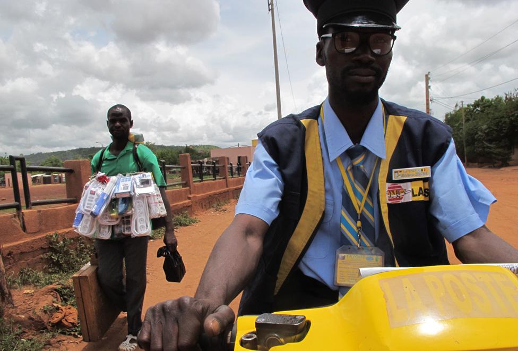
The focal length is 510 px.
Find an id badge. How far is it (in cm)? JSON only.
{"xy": [355, 262], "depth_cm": 93.7}
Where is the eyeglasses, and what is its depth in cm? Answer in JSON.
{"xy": [356, 40], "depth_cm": 96.8}
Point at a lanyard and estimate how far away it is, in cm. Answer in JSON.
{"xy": [350, 186], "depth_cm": 97.8}
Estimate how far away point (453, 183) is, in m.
0.954
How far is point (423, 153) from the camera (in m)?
0.981
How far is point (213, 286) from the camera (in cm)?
82.2
